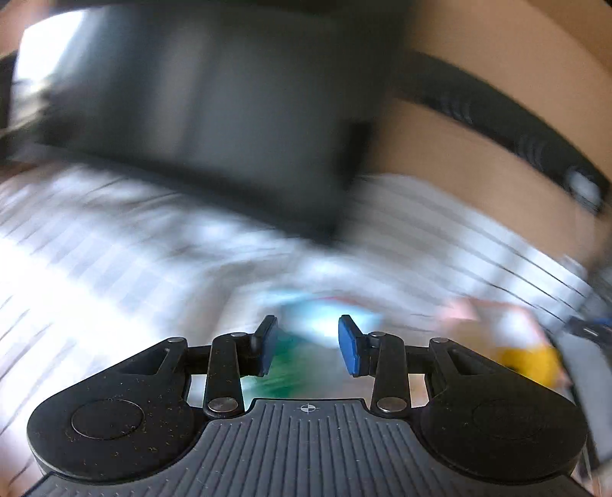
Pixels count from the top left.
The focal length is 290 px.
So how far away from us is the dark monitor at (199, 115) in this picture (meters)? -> Approximately 0.316 m.
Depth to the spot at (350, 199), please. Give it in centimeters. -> Approximately 33.8 cm.
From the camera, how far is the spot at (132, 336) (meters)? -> Approximately 0.246 m.
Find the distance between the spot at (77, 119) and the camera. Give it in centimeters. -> Approximately 33.2 cm.
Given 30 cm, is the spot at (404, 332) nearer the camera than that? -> No.
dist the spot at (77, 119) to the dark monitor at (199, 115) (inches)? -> Approximately 10.4 in.
